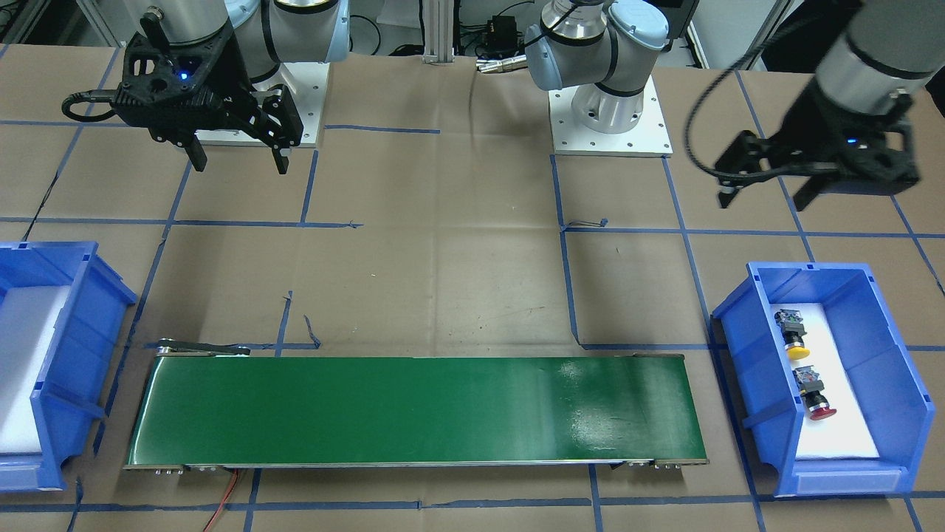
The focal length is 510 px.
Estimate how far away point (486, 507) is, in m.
0.740
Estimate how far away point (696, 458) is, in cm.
72.0
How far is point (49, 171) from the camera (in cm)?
99.4
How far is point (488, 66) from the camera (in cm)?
117.2
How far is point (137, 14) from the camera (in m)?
0.407
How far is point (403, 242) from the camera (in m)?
0.954
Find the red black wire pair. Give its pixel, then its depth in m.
(235, 473), 0.733 m
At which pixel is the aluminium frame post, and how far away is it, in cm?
(438, 15), 108.9 cm
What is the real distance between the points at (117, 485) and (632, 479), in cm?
74.0
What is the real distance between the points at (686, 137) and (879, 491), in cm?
72.6
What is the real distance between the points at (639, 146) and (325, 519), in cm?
90.5
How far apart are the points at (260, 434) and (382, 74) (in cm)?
82.0
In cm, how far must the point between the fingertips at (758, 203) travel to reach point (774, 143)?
10.5
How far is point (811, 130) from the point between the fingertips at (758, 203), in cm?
14.1
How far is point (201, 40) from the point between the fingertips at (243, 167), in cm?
17.4
